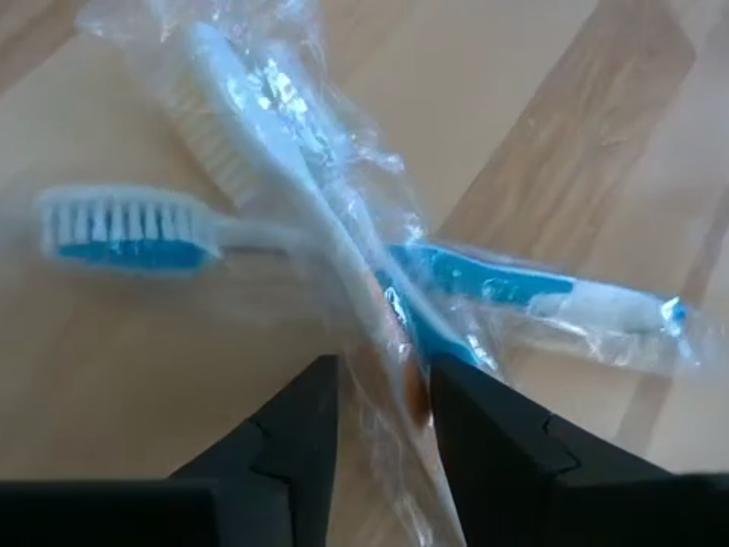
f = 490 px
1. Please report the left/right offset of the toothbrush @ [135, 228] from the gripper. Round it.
Left by 5 cm.
